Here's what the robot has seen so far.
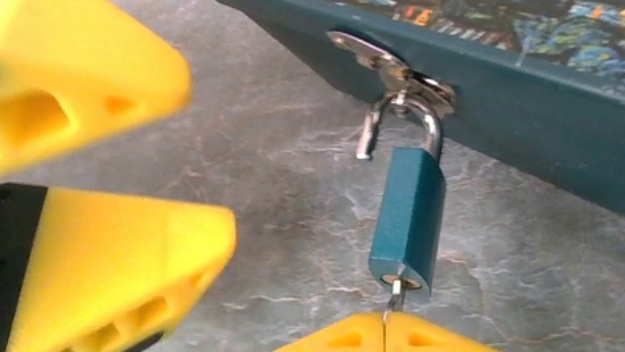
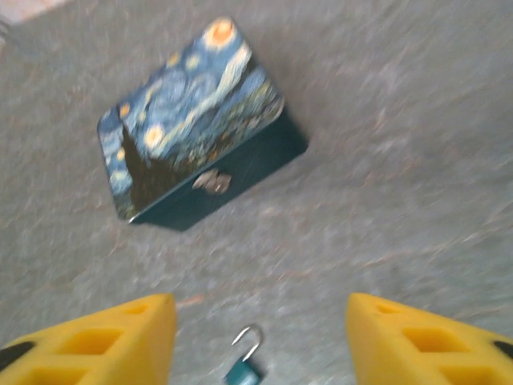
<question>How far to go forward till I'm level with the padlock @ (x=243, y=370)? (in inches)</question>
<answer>3.9 inches</answer>
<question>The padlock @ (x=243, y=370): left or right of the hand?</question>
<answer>left</answer>
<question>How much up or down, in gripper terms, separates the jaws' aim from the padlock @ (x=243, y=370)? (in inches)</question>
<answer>down: 7.0 inches</answer>
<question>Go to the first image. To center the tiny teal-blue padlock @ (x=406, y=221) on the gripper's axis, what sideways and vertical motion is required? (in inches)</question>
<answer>right: 0.1 inches, up: 0.5 inches</answer>
